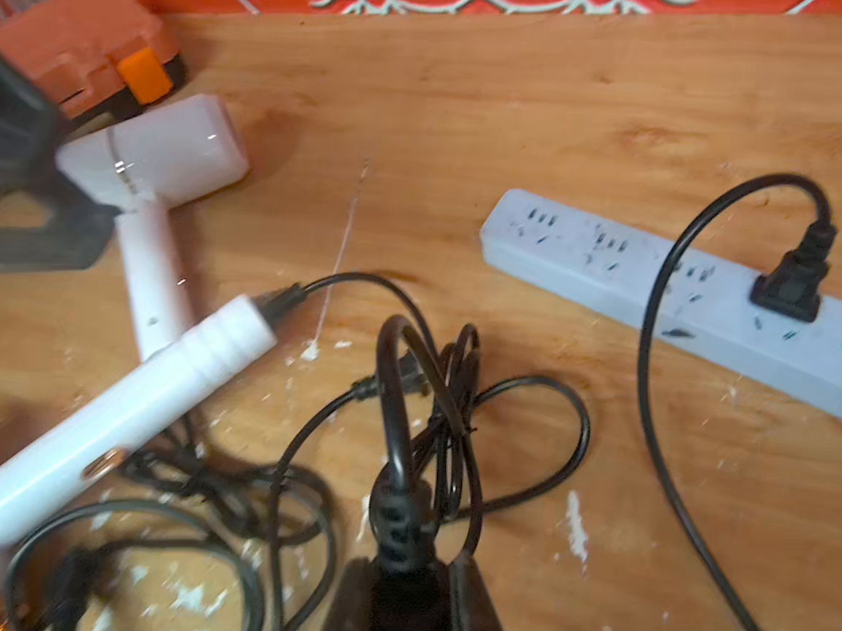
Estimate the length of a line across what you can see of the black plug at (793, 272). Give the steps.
Actual size ~ 4.2 cm
Opposite edges: (780, 313), (810, 225)
Size in the image = sqrt((810 - 780)**2 + (313 - 225)**2) = 93 px
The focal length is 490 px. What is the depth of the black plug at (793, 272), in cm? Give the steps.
Depth = focal length * actual size / size in the image = 490 * 4.2 / 93 = 22.1 cm
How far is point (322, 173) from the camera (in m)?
0.399
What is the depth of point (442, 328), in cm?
30.3
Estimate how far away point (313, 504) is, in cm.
25.5
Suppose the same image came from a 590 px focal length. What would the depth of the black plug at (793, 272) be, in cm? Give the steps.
Depth = focal length * actual size / size in the image = 590 * 4.2 / 93 = 26.6 cm
